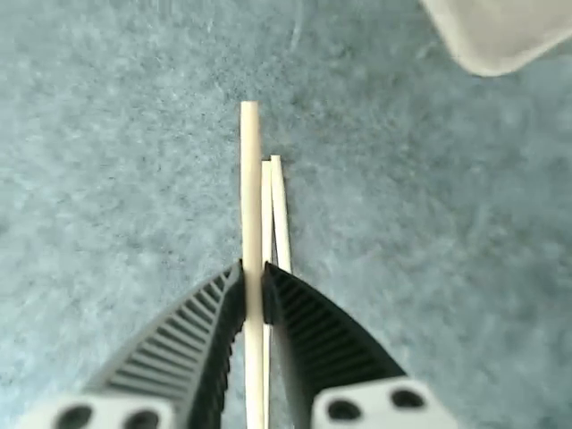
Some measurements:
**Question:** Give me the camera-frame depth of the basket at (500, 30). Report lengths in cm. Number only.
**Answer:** 15.9

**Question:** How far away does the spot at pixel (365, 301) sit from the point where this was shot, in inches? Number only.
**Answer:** 7.5

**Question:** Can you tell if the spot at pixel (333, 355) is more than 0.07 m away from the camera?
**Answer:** yep

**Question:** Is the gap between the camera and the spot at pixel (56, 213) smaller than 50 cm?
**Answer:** yep

